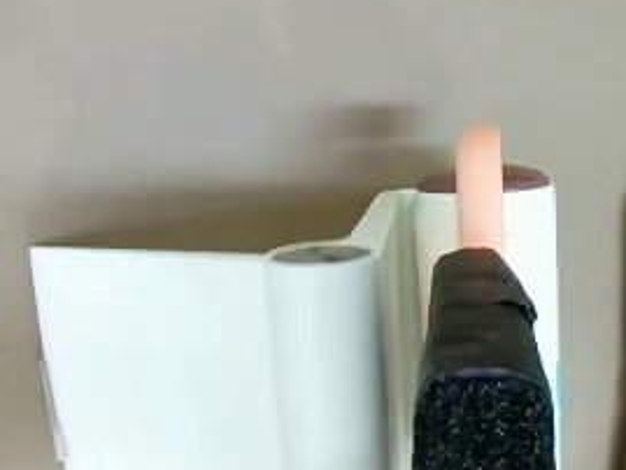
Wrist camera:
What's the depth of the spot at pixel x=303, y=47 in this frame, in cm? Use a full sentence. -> The distance between the lens and the spot at pixel x=303, y=47 is 26.5 centimetres.
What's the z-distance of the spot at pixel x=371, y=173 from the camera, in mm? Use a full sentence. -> The estimated depth of the spot at pixel x=371, y=173 from the camera is 281 millimetres.
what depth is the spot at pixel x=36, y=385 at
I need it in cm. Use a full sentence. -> Along the camera's viewing axis, the spot at pixel x=36, y=385 is 24.1 centimetres out.
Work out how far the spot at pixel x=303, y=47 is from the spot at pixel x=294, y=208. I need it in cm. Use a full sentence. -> The Euclidean distance from the spot at pixel x=303, y=47 to the spot at pixel x=294, y=208 measures 5.1 centimetres.
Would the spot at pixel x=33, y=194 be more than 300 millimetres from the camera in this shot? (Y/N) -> N.
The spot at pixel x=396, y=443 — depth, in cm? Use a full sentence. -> In this image, the depth of the spot at pixel x=396, y=443 is roughly 18.9 centimetres.
